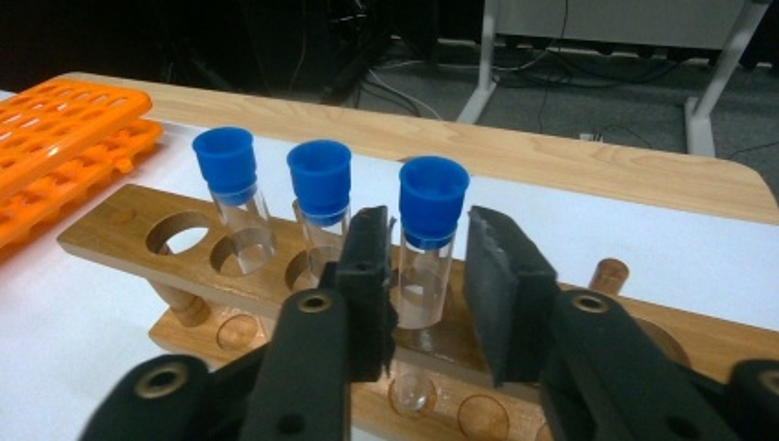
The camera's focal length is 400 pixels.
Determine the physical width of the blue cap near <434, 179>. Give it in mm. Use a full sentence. The blue cap near <434, 179> is roughly 12 millimetres across.
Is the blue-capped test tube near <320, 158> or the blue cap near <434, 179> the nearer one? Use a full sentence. Between the blue-capped test tube near <320, 158> and the blue cap near <434, 179>, the one that comes first in depth is the blue cap.
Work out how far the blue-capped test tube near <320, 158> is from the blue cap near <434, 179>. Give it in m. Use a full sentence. The direct distance between the blue-capped test tube near <320, 158> and the blue cap near <434, 179> works out to 0.037 metres.
